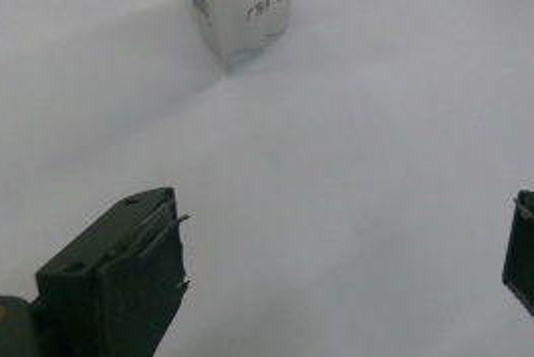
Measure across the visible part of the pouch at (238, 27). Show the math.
Physical size ~ 4.2 cm
Endpoints: (198, 27), (285, 27)
Size in the image = 285 - 198 = 87 px
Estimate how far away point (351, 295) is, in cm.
14.9
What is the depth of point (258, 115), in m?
0.186
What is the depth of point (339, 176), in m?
0.175
